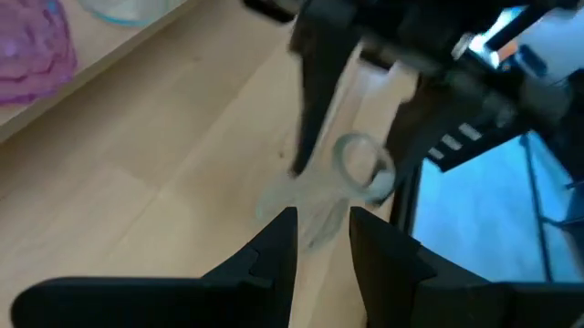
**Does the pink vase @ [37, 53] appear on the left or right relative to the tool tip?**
left

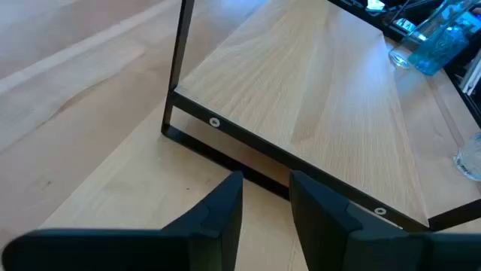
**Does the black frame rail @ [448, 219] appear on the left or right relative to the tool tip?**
right

